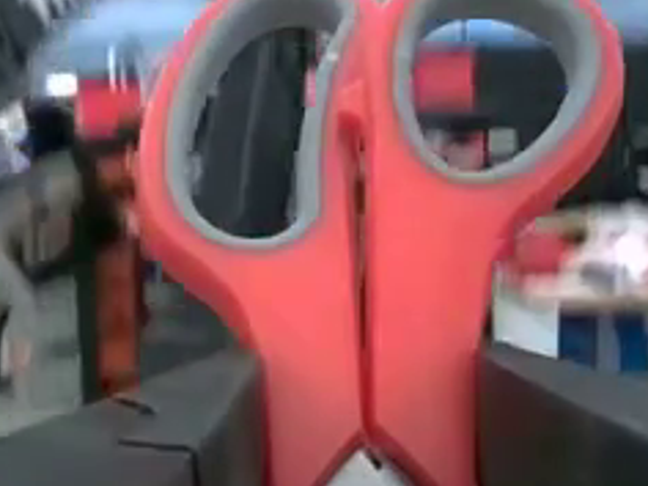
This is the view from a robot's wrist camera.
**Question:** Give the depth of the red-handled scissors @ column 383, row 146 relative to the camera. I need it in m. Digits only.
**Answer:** 0.119

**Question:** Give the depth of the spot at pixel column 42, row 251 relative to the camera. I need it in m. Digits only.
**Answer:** 0.262

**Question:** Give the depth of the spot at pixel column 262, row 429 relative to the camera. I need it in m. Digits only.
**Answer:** 0.101

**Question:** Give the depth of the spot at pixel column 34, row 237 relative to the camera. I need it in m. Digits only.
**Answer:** 0.259

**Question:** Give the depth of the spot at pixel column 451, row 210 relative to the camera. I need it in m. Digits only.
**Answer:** 0.117

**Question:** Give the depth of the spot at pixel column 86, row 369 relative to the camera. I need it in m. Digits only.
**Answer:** 2.373

